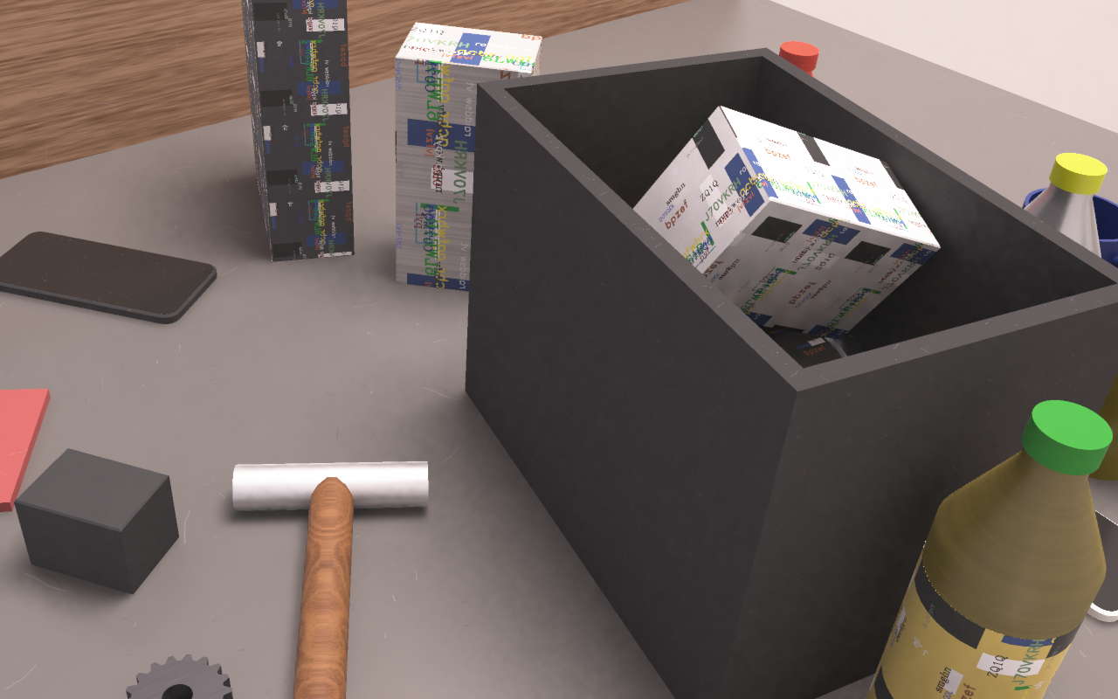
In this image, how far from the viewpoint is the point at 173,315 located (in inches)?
31.30

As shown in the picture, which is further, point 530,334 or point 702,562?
point 530,334

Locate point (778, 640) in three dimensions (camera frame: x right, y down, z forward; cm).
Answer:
(10.3, 13.6, 52.7)

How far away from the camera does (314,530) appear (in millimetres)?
616

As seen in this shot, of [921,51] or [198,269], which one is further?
[921,51]

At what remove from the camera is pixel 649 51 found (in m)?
1.298

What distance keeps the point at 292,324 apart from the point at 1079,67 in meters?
2.697

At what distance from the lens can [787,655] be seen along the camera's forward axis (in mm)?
540

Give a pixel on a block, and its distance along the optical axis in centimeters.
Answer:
(98,520), 57.6 centimeters

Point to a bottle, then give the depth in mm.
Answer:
(1004, 571), 449 mm

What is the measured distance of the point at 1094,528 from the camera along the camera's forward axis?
45.2 centimetres

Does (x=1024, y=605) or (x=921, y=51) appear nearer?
(x=1024, y=605)

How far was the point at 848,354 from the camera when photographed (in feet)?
2.068

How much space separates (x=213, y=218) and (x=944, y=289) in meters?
0.584

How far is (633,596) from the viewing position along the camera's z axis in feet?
1.944

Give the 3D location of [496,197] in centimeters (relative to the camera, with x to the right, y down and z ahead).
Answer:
(-3.6, -8.7, 64.4)

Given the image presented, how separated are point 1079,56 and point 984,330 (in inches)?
109.87

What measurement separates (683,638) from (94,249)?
554 millimetres

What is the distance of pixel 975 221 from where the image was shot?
1.895 ft
